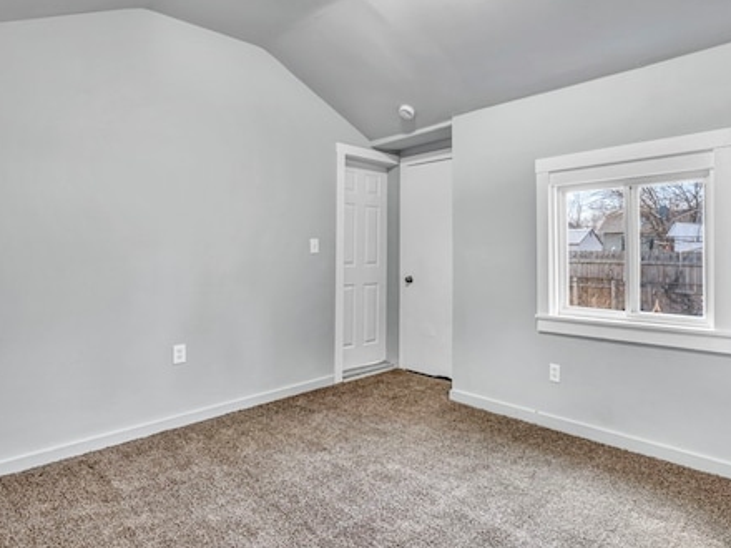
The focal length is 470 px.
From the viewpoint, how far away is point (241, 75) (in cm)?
331

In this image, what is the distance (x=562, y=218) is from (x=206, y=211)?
91.5 inches

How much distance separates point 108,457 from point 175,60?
2347mm

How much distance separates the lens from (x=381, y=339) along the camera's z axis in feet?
14.6

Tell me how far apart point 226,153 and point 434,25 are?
1614 millimetres

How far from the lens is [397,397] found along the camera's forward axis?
3.55m

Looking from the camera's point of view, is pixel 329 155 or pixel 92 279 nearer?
pixel 92 279

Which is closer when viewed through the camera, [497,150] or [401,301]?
[497,150]

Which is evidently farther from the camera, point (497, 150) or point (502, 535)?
point (497, 150)

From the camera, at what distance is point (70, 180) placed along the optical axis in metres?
2.68

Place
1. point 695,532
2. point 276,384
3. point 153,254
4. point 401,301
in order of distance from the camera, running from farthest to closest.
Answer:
1. point 401,301
2. point 276,384
3. point 153,254
4. point 695,532

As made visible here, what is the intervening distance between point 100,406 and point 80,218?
1.06m

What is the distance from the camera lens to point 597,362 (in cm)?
263

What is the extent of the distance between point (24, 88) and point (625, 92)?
10.4 ft

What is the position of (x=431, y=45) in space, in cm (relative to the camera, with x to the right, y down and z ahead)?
(41, -141, 277)

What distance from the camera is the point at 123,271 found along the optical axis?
2.89 m

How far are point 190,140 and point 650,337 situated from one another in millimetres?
3000

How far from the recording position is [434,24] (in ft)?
8.48

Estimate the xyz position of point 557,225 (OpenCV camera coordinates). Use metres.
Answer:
(1.23, -0.32, 2.85)

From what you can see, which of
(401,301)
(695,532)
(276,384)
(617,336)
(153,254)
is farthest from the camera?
(401,301)

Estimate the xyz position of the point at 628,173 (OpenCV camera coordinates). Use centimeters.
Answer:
(148, -56, 244)

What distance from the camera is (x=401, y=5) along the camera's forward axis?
8.31 ft

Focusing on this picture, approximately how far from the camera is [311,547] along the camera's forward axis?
6.03 ft
